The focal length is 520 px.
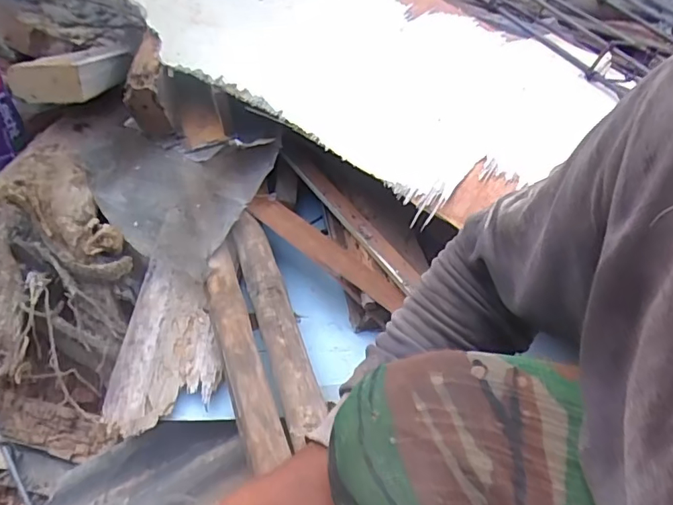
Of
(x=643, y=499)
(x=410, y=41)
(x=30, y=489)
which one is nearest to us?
(x=643, y=499)

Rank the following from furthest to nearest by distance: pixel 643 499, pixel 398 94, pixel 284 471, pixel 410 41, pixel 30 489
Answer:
pixel 398 94 > pixel 410 41 > pixel 30 489 > pixel 284 471 > pixel 643 499

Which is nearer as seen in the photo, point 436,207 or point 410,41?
point 436,207

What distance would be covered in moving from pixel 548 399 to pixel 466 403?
54 mm

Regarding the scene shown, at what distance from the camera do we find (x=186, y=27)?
2.978ft

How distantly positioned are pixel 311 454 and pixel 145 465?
371 millimetres

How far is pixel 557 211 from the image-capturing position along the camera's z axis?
0.340m

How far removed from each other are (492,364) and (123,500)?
1.713 ft

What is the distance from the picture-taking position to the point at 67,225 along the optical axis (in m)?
0.733

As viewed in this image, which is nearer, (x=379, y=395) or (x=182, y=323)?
(x=379, y=395)

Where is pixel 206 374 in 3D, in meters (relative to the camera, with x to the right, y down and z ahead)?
(-0.170, 0.160, 0.685)

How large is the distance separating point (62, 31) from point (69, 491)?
185.7 cm

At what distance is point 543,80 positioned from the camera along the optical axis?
1.036 m

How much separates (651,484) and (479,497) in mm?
77

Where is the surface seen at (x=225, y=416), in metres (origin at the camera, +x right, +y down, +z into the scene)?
(-0.142, 0.210, 0.668)

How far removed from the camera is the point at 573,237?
12.45 inches

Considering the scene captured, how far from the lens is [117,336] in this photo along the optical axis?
710 millimetres

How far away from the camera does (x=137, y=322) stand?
2.367ft

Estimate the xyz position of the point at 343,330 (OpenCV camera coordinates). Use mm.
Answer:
(10, 118, 789)

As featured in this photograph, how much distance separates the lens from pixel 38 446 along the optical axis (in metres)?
0.661

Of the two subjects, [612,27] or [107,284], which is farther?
[612,27]

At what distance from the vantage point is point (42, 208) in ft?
2.379

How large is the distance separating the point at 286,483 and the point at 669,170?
312 mm
